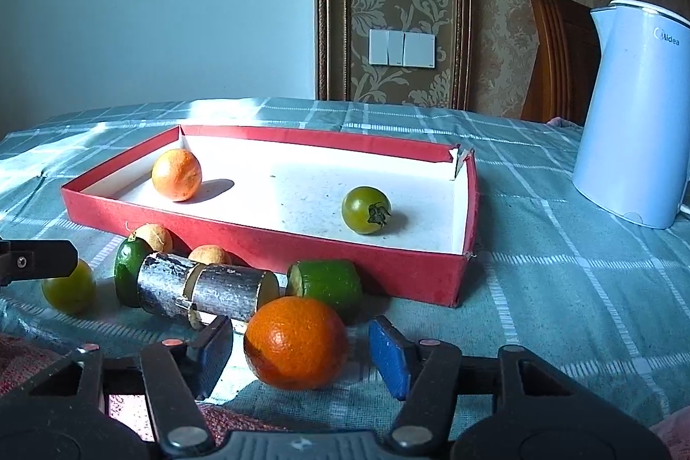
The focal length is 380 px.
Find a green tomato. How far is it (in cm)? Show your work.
Pixel: (365, 208)
Opposite edges: (342, 210), (391, 210)
Span in the image = 391 - 342 = 49 px
True span: about 3.4 cm
Distance from the camera = focal length * true span / span in the image = 380 * 3.4 / 49 = 26.4 cm
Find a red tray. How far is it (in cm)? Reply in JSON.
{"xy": [274, 188], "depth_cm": 34.1}
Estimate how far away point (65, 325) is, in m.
0.189
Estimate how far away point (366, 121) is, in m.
0.552
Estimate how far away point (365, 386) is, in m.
0.162
